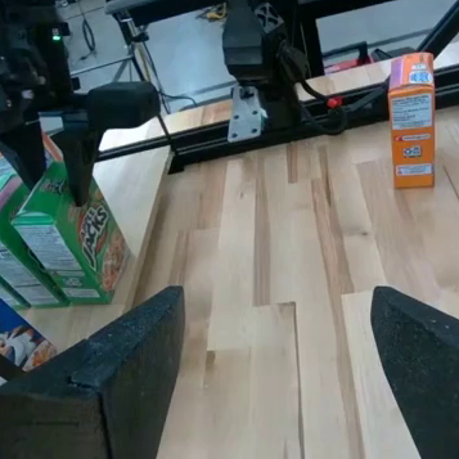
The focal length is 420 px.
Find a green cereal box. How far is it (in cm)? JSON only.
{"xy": [71, 233], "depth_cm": 36.4}
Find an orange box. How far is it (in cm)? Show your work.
Location: (410, 79)
Edge pixels: (411, 54), (411, 187)
Span in the image = 187 − 54 = 133 px
Actual span ≈ 13.9 cm
Depth = focal length × actual span / span in the image = 420 × 13.9 / 133 = 43.9 cm
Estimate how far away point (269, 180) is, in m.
0.555
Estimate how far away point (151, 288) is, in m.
0.476
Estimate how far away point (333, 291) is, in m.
0.403
